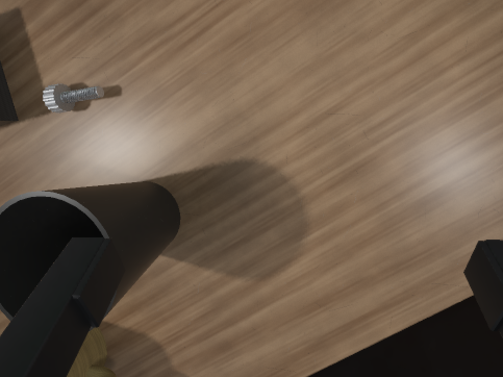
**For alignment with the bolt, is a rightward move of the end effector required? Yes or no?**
No.

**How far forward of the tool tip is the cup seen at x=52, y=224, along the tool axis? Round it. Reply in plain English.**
Looks like 4in.

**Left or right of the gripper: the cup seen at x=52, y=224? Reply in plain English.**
left

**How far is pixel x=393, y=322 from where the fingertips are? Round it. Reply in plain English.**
Something like 9in.

